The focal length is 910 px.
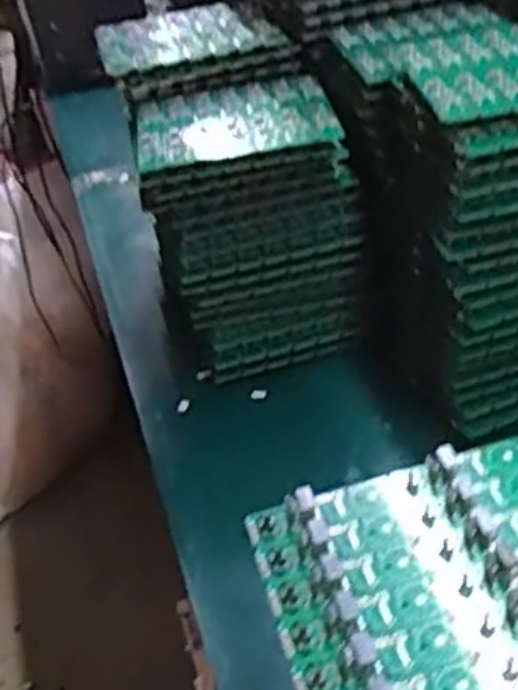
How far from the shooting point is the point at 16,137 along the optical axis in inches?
64.97

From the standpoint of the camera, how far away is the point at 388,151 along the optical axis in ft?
2.260

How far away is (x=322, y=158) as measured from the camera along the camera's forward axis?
27.43 inches

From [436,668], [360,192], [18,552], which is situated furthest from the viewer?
[18,552]

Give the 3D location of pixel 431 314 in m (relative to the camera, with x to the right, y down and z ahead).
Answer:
(0.132, -0.023, 0.677)

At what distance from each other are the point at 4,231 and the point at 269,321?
989 millimetres

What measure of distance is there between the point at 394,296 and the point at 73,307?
985 mm

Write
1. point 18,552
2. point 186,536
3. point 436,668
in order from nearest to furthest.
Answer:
point 436,668 → point 186,536 → point 18,552

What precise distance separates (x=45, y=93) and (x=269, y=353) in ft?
2.882

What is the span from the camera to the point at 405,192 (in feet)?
2.257

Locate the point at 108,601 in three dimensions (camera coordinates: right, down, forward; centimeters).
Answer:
(-23.0, 40.1, 145.4)

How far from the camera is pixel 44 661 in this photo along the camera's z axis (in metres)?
1.410

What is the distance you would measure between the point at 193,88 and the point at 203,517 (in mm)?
360

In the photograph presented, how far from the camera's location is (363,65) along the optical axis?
695mm

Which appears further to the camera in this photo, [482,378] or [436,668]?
[482,378]

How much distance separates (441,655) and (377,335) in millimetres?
412

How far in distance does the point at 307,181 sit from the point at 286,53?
0.507 ft

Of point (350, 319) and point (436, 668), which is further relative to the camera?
point (350, 319)

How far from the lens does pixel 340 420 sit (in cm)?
70.5

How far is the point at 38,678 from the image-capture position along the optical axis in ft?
4.546

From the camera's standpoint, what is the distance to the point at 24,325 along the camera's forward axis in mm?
1601

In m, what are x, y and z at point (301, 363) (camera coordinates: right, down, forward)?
(0.038, 0.015, 0.763)

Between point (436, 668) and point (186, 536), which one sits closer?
point (436, 668)
